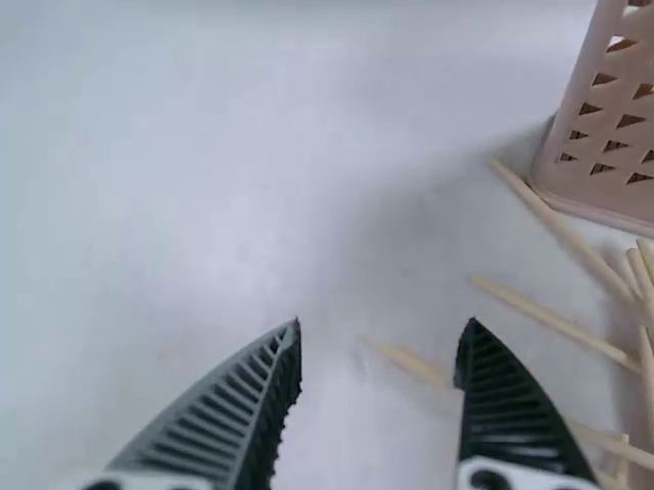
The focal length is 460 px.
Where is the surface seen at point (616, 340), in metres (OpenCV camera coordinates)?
(0.121, 0.040, 0.193)

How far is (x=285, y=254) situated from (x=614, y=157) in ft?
0.522

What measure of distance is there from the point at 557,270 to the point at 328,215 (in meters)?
0.115

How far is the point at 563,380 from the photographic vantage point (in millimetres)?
191

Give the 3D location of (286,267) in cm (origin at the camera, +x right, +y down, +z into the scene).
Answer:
(-2.0, 1.1, 23.7)

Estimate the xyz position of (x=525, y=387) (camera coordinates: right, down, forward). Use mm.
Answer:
(42, 30, 98)

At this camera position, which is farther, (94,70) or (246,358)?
(94,70)

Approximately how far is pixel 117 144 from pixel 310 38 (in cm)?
15.1

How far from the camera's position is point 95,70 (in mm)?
346

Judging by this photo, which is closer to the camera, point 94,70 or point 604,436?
point 604,436

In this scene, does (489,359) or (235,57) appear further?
(235,57)

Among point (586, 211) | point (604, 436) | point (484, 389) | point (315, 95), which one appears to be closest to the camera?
point (484, 389)

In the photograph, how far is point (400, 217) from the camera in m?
0.242

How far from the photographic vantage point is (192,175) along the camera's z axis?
0.279 m

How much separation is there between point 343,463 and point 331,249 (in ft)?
0.330

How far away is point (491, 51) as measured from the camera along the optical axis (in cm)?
29.2

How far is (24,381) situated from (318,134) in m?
0.205

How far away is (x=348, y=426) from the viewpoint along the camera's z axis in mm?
194

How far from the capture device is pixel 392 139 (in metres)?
0.270

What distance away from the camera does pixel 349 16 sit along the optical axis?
13.05 inches

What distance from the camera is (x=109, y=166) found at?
294 millimetres

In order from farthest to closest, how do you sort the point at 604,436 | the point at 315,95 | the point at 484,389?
the point at 315,95, the point at 604,436, the point at 484,389

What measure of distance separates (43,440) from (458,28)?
0.334 metres
